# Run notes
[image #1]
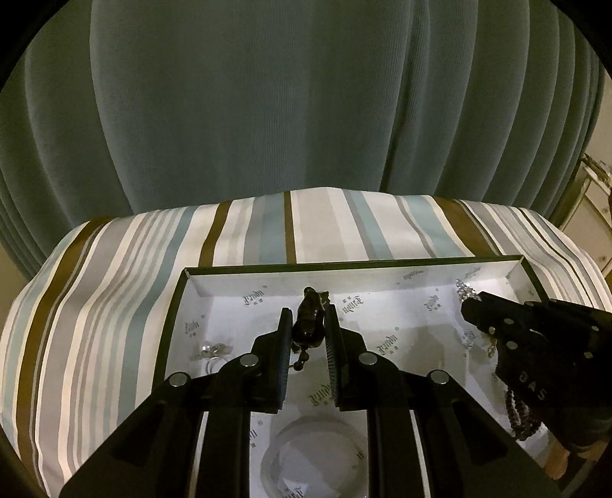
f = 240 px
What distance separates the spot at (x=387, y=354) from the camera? roughly 15.2 cm
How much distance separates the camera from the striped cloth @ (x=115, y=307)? roughly 16.5 cm
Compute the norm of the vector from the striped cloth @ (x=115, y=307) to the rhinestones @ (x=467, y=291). roughly 31.3 cm
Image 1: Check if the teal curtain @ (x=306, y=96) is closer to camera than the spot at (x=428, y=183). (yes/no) yes
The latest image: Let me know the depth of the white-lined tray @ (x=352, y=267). roughly 16.8 cm
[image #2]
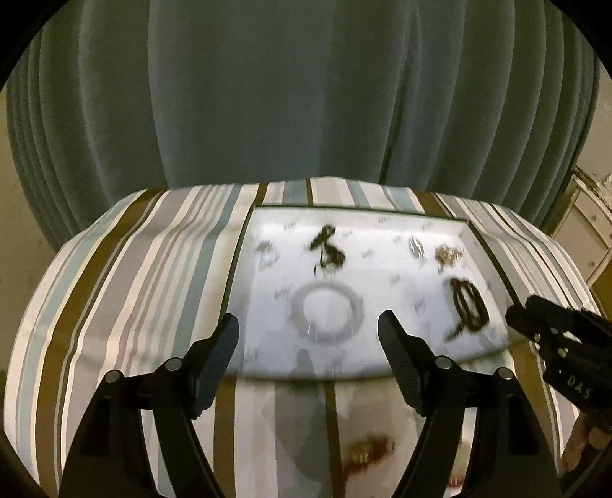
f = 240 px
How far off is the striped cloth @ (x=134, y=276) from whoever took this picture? roughly 23.7 cm
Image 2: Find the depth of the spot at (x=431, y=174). roughly 69.1 cm
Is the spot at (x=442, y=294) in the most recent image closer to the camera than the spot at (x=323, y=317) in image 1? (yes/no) no
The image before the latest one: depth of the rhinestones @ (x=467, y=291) roughly 15.4 cm
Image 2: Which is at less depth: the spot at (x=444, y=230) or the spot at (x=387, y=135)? the spot at (x=444, y=230)
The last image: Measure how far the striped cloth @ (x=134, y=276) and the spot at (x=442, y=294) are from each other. roughly 38.3 cm
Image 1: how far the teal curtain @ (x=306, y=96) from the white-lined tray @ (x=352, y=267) roughly 36.9 cm
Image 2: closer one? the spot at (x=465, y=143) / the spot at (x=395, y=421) the spot at (x=395, y=421)
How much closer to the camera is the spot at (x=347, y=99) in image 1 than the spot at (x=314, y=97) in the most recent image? 10.6 cm
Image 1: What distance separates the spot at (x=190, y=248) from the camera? roughly 23.5 cm
